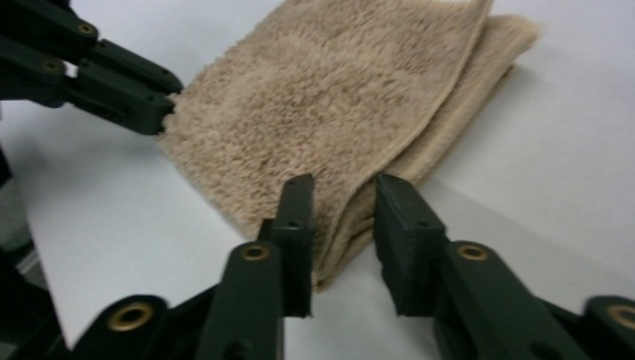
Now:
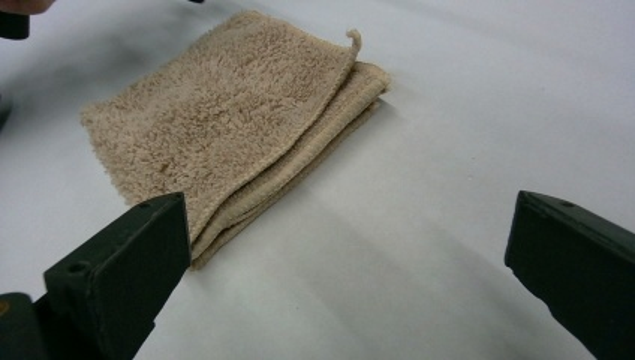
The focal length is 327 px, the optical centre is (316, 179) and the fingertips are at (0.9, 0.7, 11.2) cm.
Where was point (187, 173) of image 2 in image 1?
[293, 171]
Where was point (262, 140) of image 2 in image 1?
[382, 123]
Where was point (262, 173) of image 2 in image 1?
[394, 162]
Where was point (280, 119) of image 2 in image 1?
[398, 96]
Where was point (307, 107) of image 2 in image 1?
[432, 78]
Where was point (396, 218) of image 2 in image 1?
[582, 209]
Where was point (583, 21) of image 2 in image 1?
out of view
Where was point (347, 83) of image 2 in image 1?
[483, 43]
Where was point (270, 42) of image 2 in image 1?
[360, 8]
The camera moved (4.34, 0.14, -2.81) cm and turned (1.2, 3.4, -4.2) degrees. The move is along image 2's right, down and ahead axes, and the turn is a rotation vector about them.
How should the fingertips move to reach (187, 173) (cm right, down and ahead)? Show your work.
Match in image 1: (293, 171)
Lens distortion: small
Corrected for the turn = (293, 171) rotated by (-1.2, -3.4, 4.2) degrees = (274, 175)
Disparity in x = 274 − 187 = 87 px
Pixels from centre = 274 − 316 = -42 px
Depth = (focal length × move right − pixels from centre × move ahead) / disparity = (327 × 4.34 − (-42) × (-2.81)) / 87 = (1419.18 − 118.02) / 87 = 1301.16 / 87 = 15.0 cm
Right of the camera = (x − centre x) × depth / focal length = (187 − 316) × 15.0 / 327 = -5.9 cm
Down from the camera = (y − centre y) × depth / focal length = (173 − 179) × 15.0 / 327 = -0.3 cm
From the fingertips = (right, down, depth) − fingertips = (-5.9, -0.3, 15.0) − (0.9, 0.7, 11.2) = (-6.8, -1.0, 3.8) cm
Between the fingers? no
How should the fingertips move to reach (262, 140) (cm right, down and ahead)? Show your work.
Match in image 1: (382, 123)
Lens distortion: small
Corrected for the turn = (382, 123) rotated by (-1.2, -3.4, 4.2) degrees = (365, 135)
Disparity in x = 365 − 262 = 103 px
Pixels from centre = 365 − 316 = 49 px
Depth = (focal length × move right − pixels from centre × move ahead) / disparity = (327 × 4.34 − 49 × (-2.81)) / 103 = (1419.18 − (-137.69)) / 103 = 1556.87 / 103 = 15.1 cm
Right of the camera = (x − centre x) × depth / focal length = (262 − 316) × 15.1 / 327 = -2.5 cm
Down from the camera = (y − centre y) × depth / focal length = (140 − 179) × 15.1 / 327 = -1.8 cm
From the fingertips = (right, down, depth) − fingertips = (-2.5, -1.8, 15.1) − (0.9, 0.7, 11.2) = (-3.4, -2.5, 3.9) cm
Between the fingers? no
